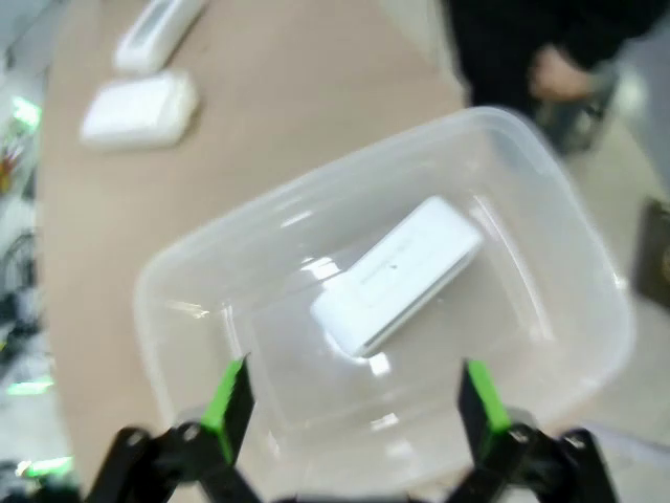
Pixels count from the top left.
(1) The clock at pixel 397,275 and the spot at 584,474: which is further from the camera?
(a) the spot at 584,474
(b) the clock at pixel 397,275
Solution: (b) the clock at pixel 397,275
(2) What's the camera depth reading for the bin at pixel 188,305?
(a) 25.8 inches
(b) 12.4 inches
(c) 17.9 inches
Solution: (b) 12.4 inches
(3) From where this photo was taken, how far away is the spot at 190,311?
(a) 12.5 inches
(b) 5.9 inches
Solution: (a) 12.5 inches
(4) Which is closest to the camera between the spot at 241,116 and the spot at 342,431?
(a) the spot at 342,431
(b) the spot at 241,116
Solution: (a) the spot at 342,431
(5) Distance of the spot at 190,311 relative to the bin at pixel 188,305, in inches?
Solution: 0.3 inches
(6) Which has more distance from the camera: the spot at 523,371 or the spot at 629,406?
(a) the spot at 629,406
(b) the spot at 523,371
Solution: (a) the spot at 629,406
